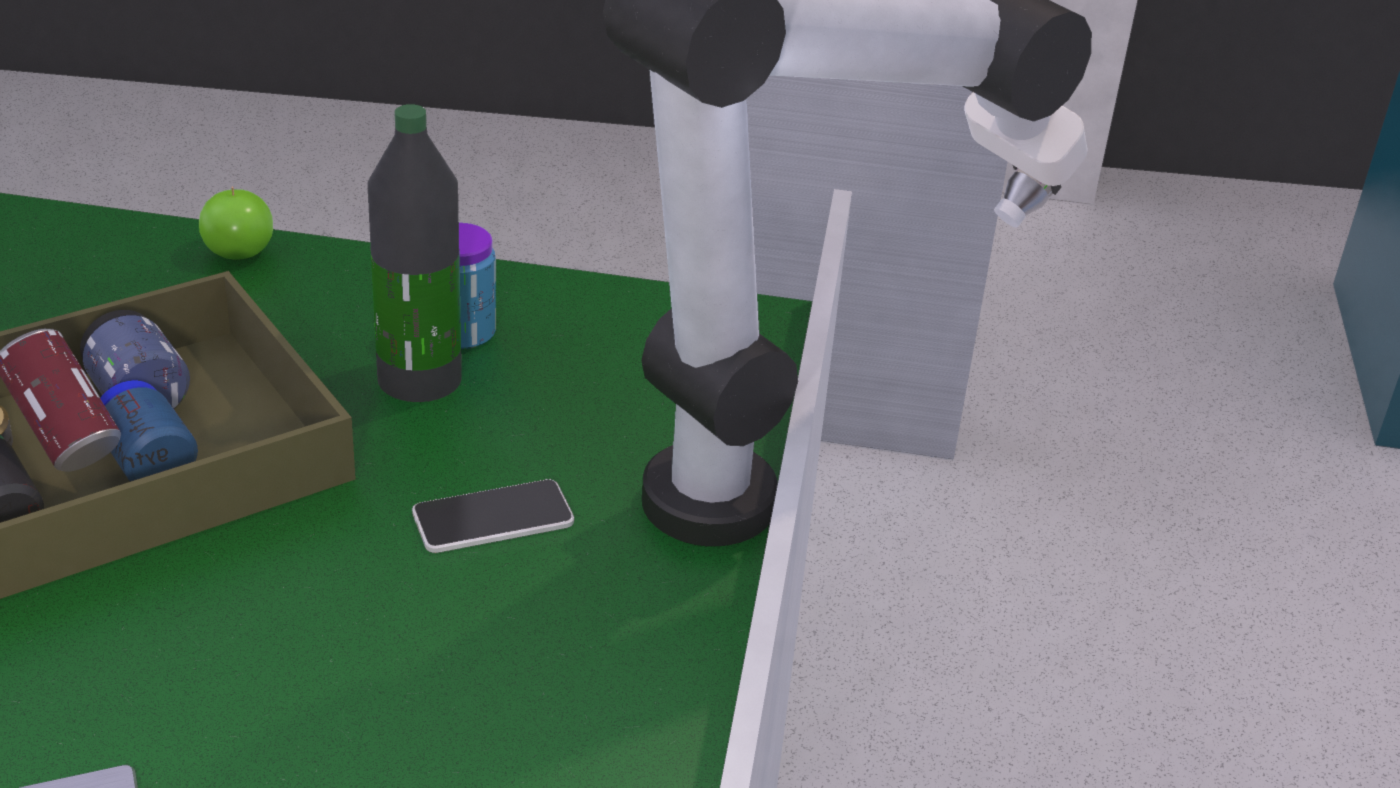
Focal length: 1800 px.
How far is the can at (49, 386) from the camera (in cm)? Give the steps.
True size ≈ 13.2 cm
Endpoints: (20, 337), (94, 461)
Size in pixels = √((94 - 20)² + (461 - 337)²) = 144 px
Depth = focal length × true size / size in pixels = 1800 × 13.2 / 144 = 165.0 cm
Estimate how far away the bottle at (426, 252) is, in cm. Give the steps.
True size ≈ 8.5 cm
Endpoints: (371, 254), (458, 251)
Size in pixels = √((458 - 371)² + (254 - 251)²) = 87 px
Depth = focal length × true size / size in pixels = 1800 × 8.5 / 87 = 175.9 cm
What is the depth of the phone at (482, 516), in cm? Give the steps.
True size ≈ 14.3 cm
Endpoints: (418, 529), (565, 501)
Size in pixels = √((565 - 418)² + (529 - 501)²) = 150 px
Depth = focal length × true size / size in pixels = 1800 × 14.3 / 150 = 171.6 cm
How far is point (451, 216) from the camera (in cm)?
176.4
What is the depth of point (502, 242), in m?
3.70
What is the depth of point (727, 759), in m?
1.30
